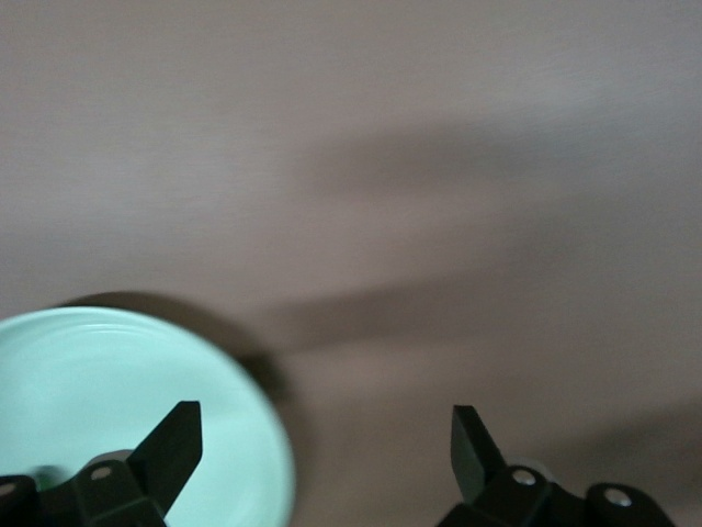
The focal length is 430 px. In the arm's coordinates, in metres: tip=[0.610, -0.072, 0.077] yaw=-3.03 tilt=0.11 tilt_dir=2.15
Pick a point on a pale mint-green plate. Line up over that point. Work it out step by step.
Pale mint-green plate: pixel (91, 376)
Going straight down, the gripper lands at: (329, 350)
Error right in the image ≈ -0.133 m
Error up in the image ≈ -0.008 m
Image right, in the arm's axes = (cos(yaw), sin(yaw)) = (cos(-3.03), sin(-3.03)) = (-0.994, -0.111)
Image up, in the arm's axes = (-sin(yaw), cos(yaw)) = (0.111, -0.994)
Move = error right × image right + error up × image up = -0.133 × (-0.994, -0.111) + (-0.008) × (0.111, -0.994) = (0.131, 0.023) m
Target = tip + move = (0.610, -0.072) + (0.131, 0.023) = (0.741, -0.049) m
Length of the move = √(0.131² + 0.023²) = 0.133 m
Lined up before the move (within 0.02 m)? 0.133 ≥ 0.02, so no
